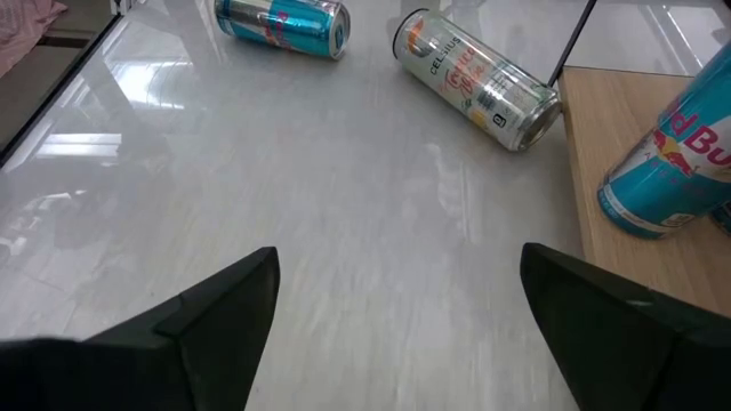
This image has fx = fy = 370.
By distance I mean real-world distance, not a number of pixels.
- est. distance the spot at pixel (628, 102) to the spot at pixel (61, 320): 17.8 inches
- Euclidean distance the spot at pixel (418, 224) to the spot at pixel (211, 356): 9.1 inches
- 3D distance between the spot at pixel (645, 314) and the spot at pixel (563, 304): 0.9 inches
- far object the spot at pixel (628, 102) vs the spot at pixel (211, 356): the spot at pixel (628, 102)
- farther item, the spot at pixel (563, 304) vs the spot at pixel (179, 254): the spot at pixel (179, 254)
